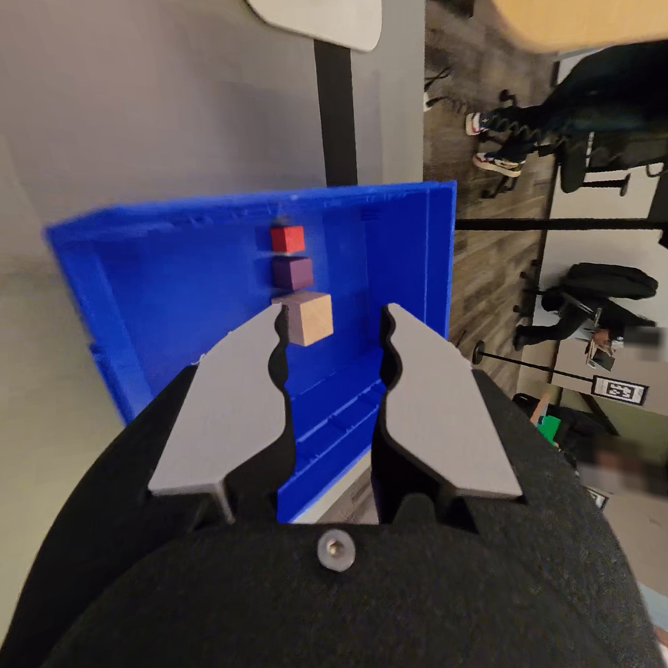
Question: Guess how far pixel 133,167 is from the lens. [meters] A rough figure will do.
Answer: Maybe 0.20 meters.

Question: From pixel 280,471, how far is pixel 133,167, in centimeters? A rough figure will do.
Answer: My estimate is 21 centimeters.

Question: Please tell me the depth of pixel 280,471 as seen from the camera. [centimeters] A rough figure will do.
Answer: Roughly 7 centimeters from the viewpoint.

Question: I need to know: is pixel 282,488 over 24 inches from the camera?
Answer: No

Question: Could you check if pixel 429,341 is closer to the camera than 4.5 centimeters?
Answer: No

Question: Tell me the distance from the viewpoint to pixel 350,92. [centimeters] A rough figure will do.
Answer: Maybe 31 centimeters.

